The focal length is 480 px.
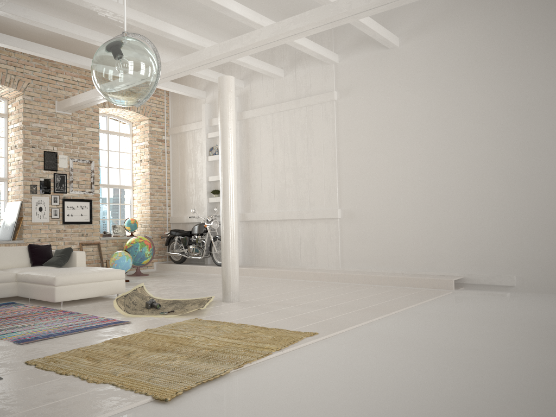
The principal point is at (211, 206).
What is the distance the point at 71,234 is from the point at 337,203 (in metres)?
5.42

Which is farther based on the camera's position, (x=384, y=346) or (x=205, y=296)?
(x=205, y=296)

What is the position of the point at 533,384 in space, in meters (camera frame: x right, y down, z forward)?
(2.05, 1.13, 3.07)

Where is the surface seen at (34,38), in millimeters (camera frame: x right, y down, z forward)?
(-3451, -3274, 9448)

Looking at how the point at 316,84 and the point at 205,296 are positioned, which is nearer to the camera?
the point at 205,296

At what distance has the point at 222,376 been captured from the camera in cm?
336

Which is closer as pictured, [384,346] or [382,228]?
[384,346]

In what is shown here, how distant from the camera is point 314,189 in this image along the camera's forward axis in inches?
373

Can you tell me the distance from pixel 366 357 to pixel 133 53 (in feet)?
9.43

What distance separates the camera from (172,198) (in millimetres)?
12218

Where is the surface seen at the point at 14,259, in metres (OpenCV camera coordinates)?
(-3.16, 0.86, 7.79)

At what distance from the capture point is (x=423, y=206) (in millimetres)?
8094

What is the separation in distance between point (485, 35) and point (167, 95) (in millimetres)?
7192

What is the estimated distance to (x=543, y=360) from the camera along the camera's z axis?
11.8ft

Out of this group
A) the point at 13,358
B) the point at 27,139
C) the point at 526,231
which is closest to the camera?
the point at 13,358

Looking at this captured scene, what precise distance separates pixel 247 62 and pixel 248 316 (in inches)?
213

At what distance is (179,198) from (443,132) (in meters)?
6.25

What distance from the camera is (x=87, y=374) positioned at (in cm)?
337

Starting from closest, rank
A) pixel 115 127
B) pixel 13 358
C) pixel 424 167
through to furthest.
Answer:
pixel 13 358 → pixel 424 167 → pixel 115 127

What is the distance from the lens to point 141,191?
470 inches

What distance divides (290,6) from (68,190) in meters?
5.62

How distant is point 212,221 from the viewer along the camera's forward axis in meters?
10.6

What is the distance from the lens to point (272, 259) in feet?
33.2
